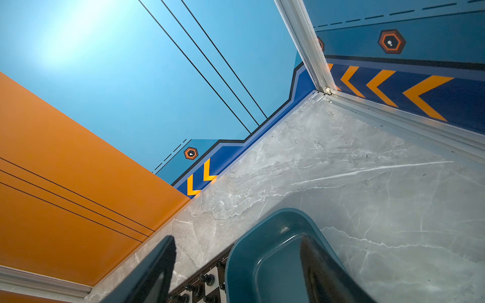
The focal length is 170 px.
In the left-right direction, the hexagon badge located at (391, 39) is displaced from the claw by 266 mm to the right.
Distance from the claw tips to the dark blue tray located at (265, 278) is estimated at 258 mm.
The forward distance from the fingertips along the approach axis to the hexagon badge located at (391, 39) is 268 mm.
